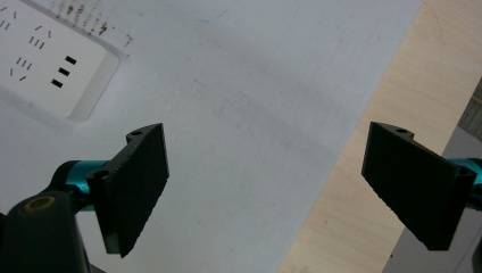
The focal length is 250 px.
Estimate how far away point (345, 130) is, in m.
0.282
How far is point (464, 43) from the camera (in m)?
0.296
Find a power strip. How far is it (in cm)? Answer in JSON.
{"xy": [57, 66], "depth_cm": 25.5}
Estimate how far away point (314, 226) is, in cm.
29.2
